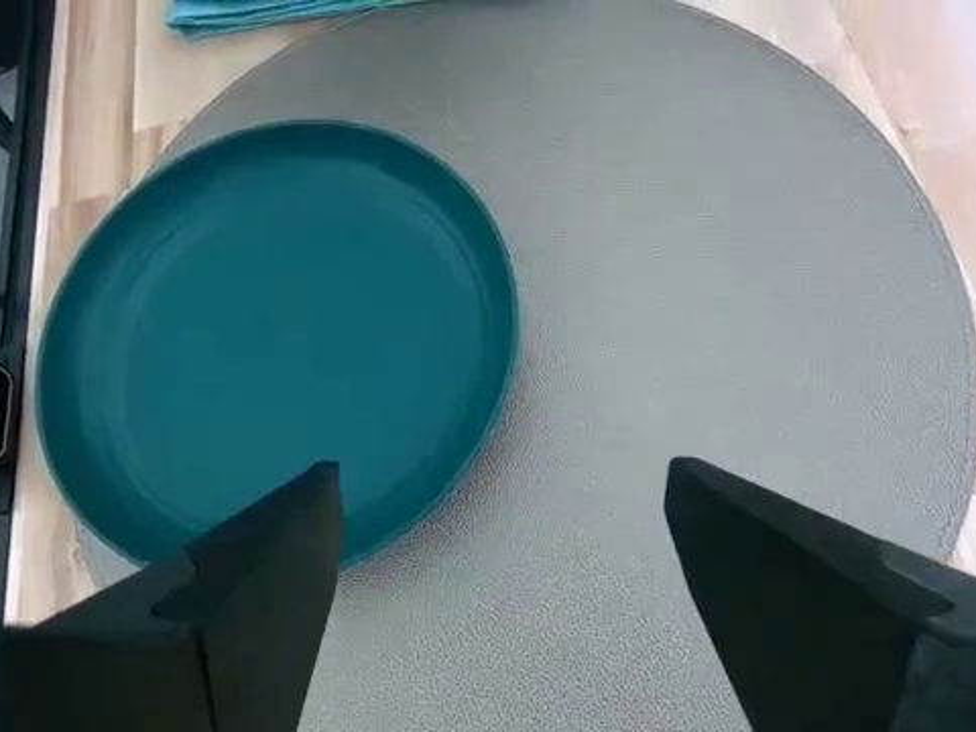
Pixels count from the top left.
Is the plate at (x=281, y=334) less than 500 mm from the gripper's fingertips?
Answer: Yes
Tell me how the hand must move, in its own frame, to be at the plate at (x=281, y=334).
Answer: Left: 80 mm, down: 29 mm and forward: 175 mm
